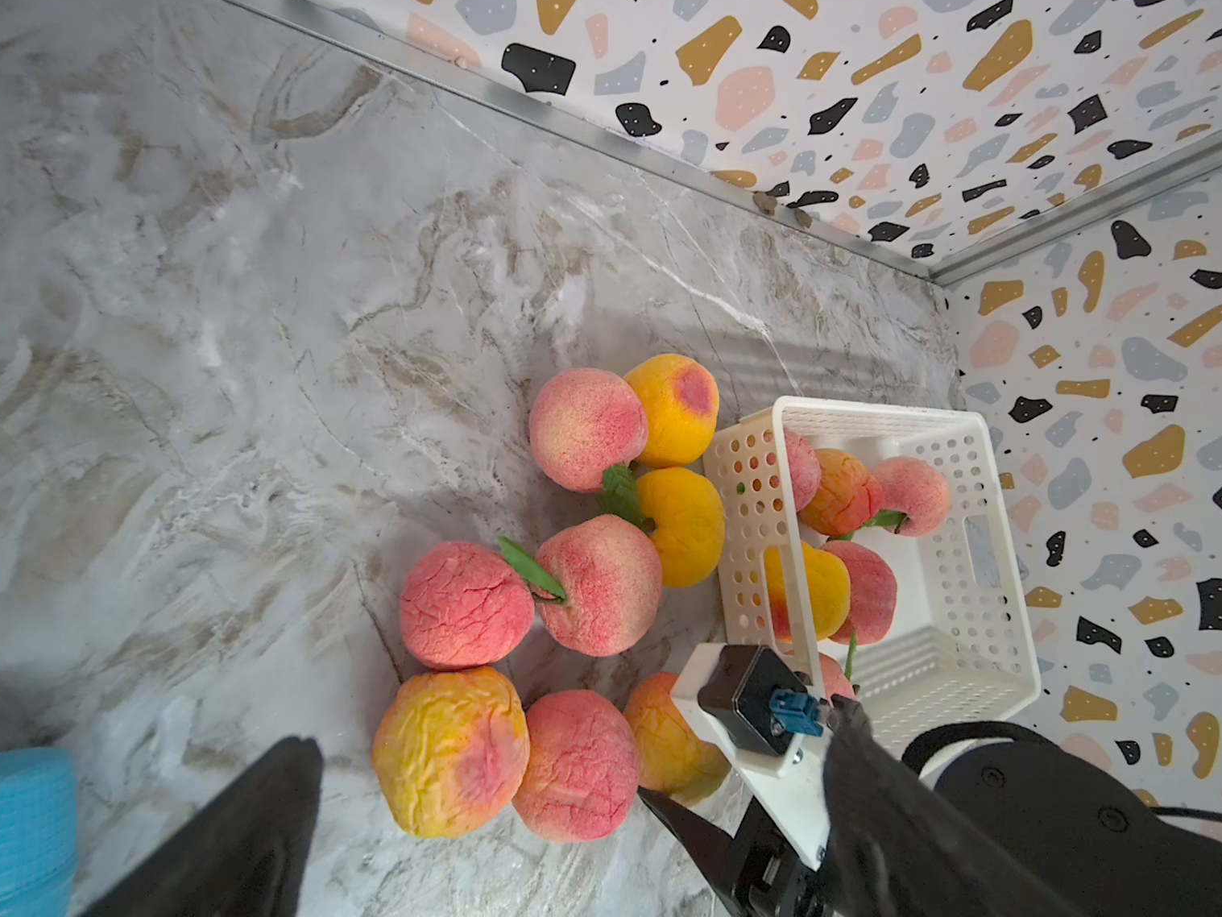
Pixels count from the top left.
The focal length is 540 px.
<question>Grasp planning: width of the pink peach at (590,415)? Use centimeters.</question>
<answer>6.7 centimetres</answer>
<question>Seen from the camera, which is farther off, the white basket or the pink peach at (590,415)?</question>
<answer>The white basket</answer>
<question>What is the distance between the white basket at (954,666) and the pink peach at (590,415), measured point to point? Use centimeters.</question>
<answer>55.2 centimetres</answer>
